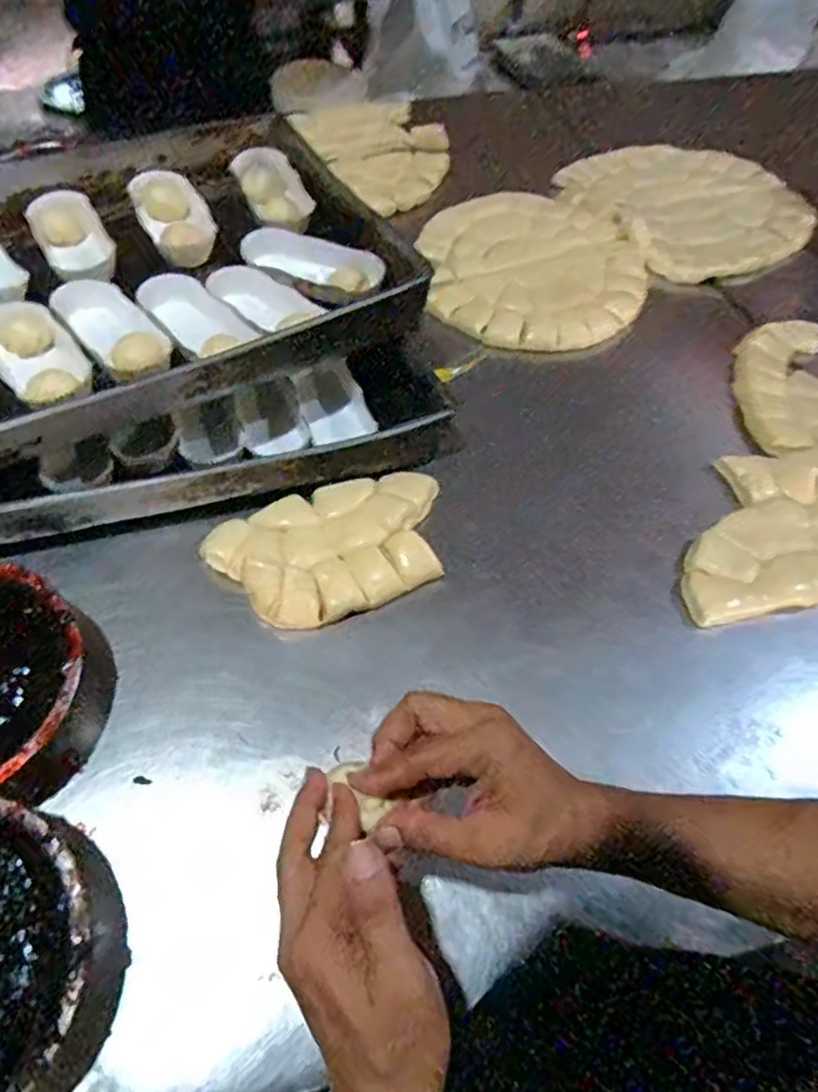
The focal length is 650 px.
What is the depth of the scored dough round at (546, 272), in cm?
84.4
